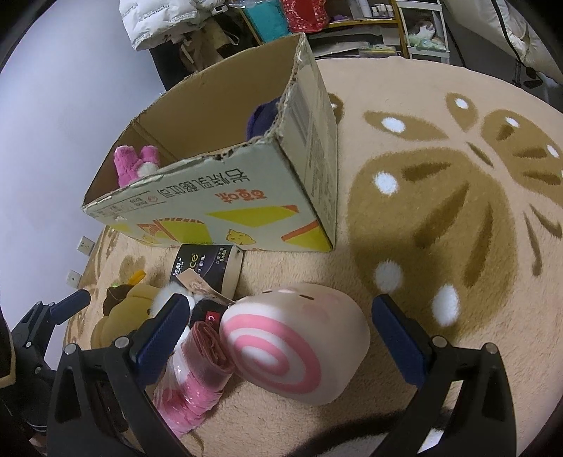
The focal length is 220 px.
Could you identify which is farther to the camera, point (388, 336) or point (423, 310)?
point (423, 310)

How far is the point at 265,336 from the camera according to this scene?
9.2 cm

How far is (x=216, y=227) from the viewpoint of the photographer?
5.65 inches

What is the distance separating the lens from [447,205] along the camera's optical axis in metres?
0.131

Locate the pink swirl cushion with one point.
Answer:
(299, 341)

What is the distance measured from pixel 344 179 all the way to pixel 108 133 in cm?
124.8

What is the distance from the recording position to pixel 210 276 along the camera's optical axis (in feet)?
0.533

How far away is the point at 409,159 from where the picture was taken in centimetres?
16.2

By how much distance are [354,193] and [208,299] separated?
5.63 inches

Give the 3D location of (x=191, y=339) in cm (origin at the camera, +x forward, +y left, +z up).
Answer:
(11.8, 5.7, -6.7)

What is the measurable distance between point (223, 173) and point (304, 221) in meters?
0.053

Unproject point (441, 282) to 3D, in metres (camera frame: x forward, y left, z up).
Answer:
(0.113, -0.106, -0.033)

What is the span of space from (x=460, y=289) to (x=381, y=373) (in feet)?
0.249

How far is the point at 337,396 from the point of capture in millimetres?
78

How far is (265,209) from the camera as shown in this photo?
111 millimetres

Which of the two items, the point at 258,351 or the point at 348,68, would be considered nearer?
the point at 258,351

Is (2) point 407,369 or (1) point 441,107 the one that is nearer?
(2) point 407,369

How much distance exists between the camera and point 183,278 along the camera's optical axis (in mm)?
145
